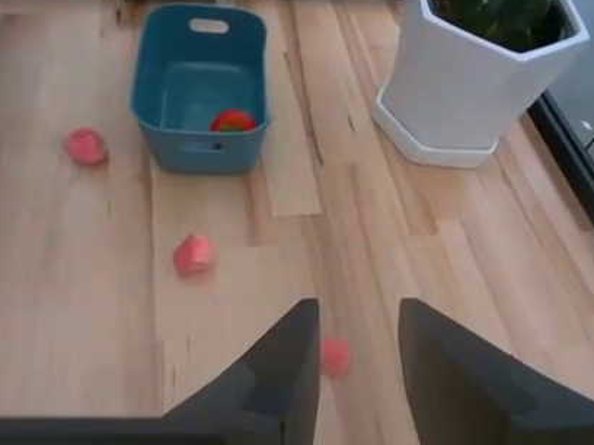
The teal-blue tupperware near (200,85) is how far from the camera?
45.5 cm
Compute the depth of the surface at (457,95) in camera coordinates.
36.0 cm
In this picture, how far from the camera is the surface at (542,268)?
38.9 cm
